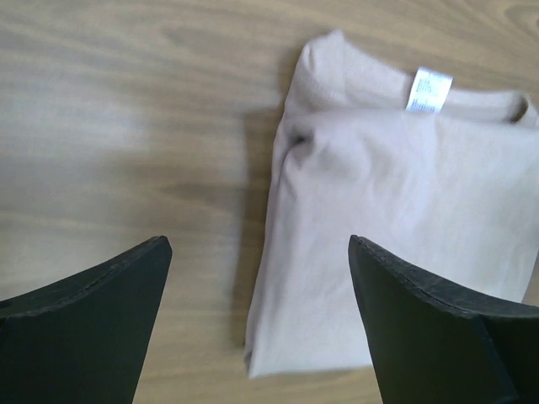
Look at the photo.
The cloth located at column 439, row 187 is positioned to the gripper's right.
The left/right gap between the gripper fingers and the white label located at column 431, row 86 measures 12.6 centimetres right.
In this image, the depth of the cloth located at column 439, row 187 is roughly 25.7 centimetres.
